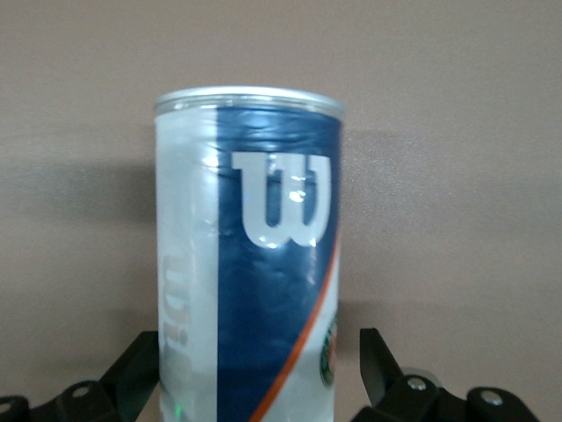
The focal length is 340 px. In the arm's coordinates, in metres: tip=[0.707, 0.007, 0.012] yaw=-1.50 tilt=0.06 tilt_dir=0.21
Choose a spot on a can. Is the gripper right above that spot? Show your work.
Can: pixel (263, 220)
Where the gripper would land: (260, 336)
Error right in the picture ≈ 0.005 m
Error up in the picture ≈ 0.061 m
Picture right, in the arm's axes = (cos(yaw), sin(yaw)) = (cos(-1.50), sin(-1.50)) = (0.071, -0.997)
Picture up, in the arm's axes = (-sin(yaw), cos(yaw)) = (0.997, 0.071)
Move = error right * picture right + error up * picture up = 0.005 * (0.071, -0.997) + 0.061 * (0.997, 0.071) = (0.061, -0.001) m
New position = tip + move = (0.707, 0.007) + (0.061, -0.001) = (0.768, 0.006) m
Length of the move = sqrt(0.061^2 + (-0.001)^2) = 0.061 m
Lined up (within 0.02 m)? 0.061 >= 0.02, so no
